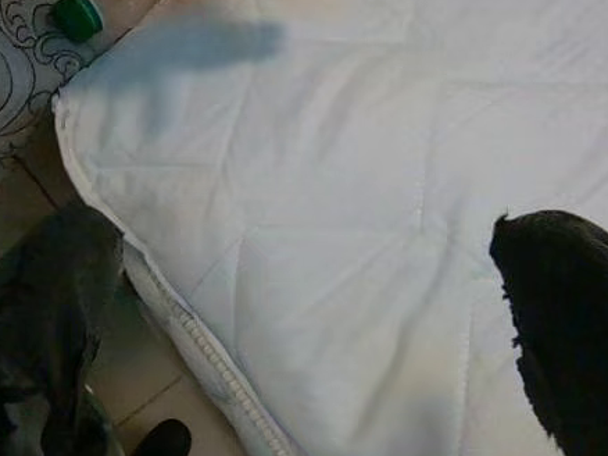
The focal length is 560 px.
depth check: the surface at (3, 351) beyond the surface at (579, 89)? No
Assess if the surface at (432, 344) is at a larger distance from the camera than the surface at (72, 262). Yes
Between the surface at (369, 438) and the surface at (203, 330), which is further from where the shot was taken? surface at (203, 330)
quick q: the surface at (519, 320) under 0.05 m from the cam? No
